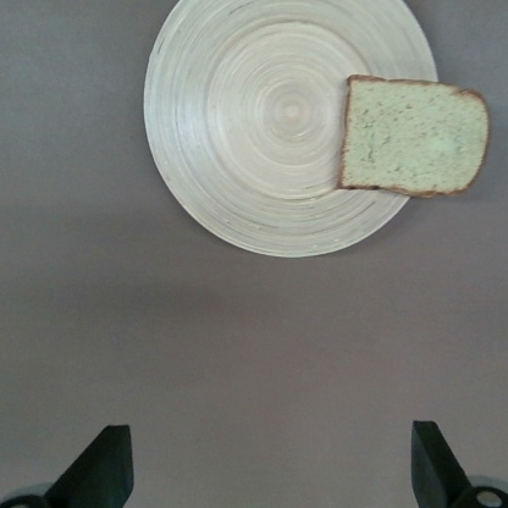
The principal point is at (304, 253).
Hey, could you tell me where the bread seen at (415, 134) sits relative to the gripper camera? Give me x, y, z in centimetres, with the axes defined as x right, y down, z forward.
(11.0, -11.6, 46.5)

